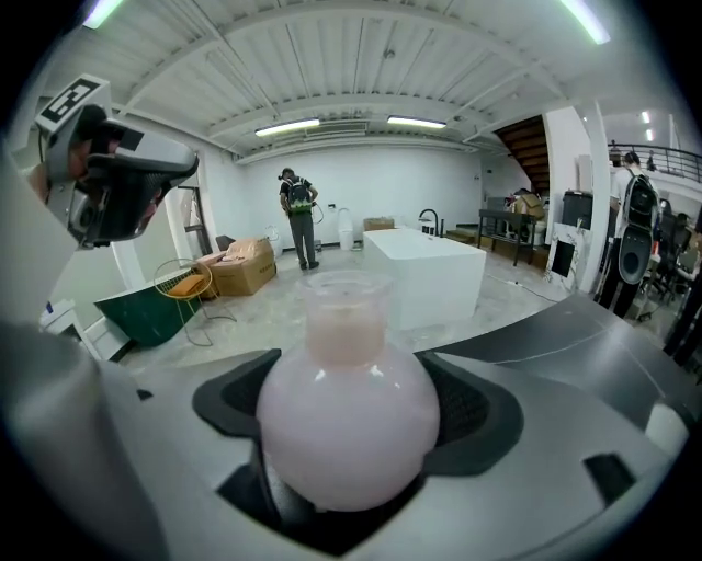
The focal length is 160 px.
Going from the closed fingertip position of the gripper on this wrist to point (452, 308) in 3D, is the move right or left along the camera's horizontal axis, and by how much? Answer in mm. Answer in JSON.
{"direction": "right", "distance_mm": 793}

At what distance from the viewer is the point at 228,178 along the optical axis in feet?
9.563

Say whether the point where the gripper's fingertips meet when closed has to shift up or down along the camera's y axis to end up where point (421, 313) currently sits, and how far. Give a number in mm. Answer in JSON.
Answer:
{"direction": "down", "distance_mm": 241}

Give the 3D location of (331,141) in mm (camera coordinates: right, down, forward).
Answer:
(-392, -2847, 2995)

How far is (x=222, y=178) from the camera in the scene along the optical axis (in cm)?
273.2

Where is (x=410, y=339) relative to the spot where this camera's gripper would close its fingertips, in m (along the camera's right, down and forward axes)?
(0.438, 0.412, 0.982)

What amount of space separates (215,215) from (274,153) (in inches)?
74.07

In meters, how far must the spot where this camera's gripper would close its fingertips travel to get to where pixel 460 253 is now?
1.202

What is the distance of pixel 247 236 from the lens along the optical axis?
3.753m

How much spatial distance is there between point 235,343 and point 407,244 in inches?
66.55

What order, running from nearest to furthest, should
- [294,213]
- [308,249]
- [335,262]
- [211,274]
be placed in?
[211,274], [294,213], [308,249], [335,262]

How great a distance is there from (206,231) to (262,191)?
5.538ft

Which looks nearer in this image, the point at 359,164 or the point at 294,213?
the point at 294,213

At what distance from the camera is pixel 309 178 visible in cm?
357.4

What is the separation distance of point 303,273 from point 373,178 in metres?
2.823

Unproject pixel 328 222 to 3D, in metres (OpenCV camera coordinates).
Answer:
(-0.537, -1.269, 4.000)

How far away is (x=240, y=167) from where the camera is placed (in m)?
3.247

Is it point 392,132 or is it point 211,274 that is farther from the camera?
point 392,132

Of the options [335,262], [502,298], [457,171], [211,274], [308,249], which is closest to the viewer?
[502,298]

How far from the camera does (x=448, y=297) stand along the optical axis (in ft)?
3.600

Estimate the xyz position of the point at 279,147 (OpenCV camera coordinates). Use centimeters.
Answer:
(-163.2, -291.8, 308.6)

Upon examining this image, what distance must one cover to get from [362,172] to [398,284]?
138.63 inches

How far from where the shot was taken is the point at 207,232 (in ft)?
8.998

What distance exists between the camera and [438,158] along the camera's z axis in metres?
3.373

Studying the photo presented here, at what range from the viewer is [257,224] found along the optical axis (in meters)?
3.928

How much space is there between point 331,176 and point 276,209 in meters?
1.587

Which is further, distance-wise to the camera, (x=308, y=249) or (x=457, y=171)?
(x=457, y=171)
